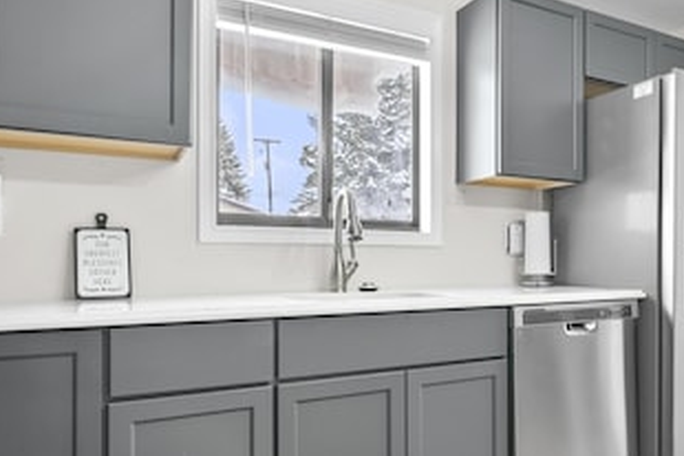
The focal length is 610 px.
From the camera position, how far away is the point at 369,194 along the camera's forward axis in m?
2.80

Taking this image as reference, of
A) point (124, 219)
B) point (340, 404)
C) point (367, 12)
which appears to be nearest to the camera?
point (340, 404)

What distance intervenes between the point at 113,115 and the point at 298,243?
0.86 metres

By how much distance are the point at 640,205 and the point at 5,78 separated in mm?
2271

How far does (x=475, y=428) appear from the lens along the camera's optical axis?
2054 mm

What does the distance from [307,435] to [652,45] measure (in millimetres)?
2570

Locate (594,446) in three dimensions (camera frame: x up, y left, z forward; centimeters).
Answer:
(-86, -99, 221)

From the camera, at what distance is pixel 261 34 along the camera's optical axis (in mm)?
2622

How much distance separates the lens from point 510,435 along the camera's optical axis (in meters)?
2.11

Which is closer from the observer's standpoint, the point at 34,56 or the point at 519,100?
the point at 34,56

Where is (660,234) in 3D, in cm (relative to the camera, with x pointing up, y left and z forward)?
(-3, -132, 231)

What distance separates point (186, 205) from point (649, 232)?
185cm

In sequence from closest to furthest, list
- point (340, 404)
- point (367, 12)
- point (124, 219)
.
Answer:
point (340, 404) → point (124, 219) → point (367, 12)

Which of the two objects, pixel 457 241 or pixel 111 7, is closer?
pixel 111 7

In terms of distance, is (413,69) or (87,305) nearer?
(87,305)

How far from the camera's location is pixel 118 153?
89.8 inches

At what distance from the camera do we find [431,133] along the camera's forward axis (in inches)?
112

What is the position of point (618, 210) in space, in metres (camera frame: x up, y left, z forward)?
(0.08, -1.24, 2.54)

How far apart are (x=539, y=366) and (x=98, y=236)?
1622 mm

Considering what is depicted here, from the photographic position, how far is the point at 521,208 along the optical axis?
2979 millimetres

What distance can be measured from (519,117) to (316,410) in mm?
1564

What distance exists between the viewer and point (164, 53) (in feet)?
6.76

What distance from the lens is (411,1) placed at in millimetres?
2835
